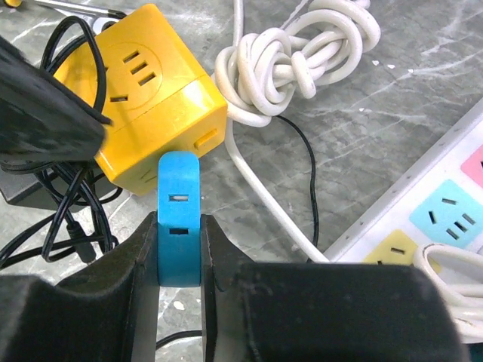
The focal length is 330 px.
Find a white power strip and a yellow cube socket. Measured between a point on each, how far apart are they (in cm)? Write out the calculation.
White power strip: pixel (445, 205), depth ≈ 19.2 cm
Yellow cube socket: pixel (165, 105), depth ≈ 13.3 cm
Offset in the image plane ≈ 16.6 cm
Depth offset = 19.2 - 13.3 = 5.9 cm
Distance = √(offset in the image plane² + depth offset²) = √(16.6² + 5.9²) = 17.6 cm
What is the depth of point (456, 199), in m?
0.191
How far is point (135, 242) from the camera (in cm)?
10.5
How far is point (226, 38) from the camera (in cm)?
25.2
